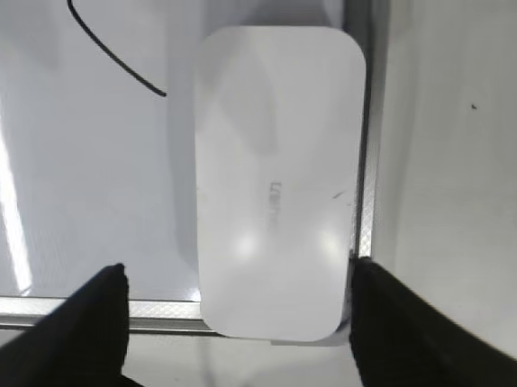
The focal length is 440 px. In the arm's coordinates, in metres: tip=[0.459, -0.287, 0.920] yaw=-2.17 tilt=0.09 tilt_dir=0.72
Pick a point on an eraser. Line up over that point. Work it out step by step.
Eraser: at (276, 180)
Where the gripper would land: (247, 210)
Error right in the image ≈ 0.010 m
Error up in the image ≈ 0.013 m
Image right, in the arm's axes = (cos(yaw), sin(yaw)) = (cos(-2.17), sin(-2.17)) = (-0.564, -0.826)
Image up, in the arm's axes = (-sin(yaw), cos(yaw)) = (0.826, -0.564)
Move = error right × image right + error up × image up = 0.010 × (-0.564, -0.826) + 0.013 × (0.826, -0.564) = (0.005, -0.016) m
Goal = tip + move = (0.459, -0.287) + (0.005, -0.016) = (0.464, -0.303) m
Length of the move = √(0.005² + (-0.016)²) = 0.017 m
Lined up to begin with (within 0.02 m)? 0.017 < 0.02, so yes
